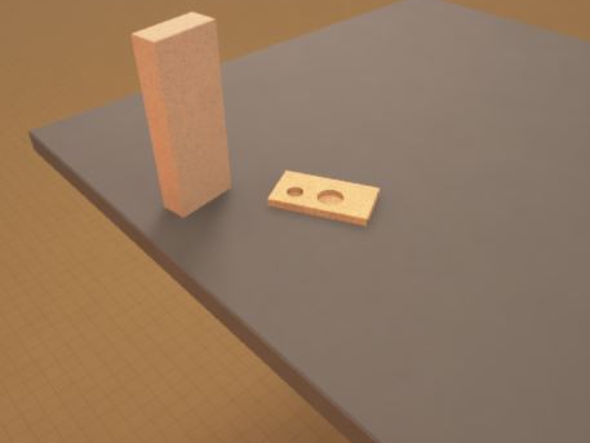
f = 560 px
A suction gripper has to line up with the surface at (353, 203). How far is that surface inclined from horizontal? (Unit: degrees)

0

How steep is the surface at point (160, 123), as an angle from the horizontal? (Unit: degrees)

89

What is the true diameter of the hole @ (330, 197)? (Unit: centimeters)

3

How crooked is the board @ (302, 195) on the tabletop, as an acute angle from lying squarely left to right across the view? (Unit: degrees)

19

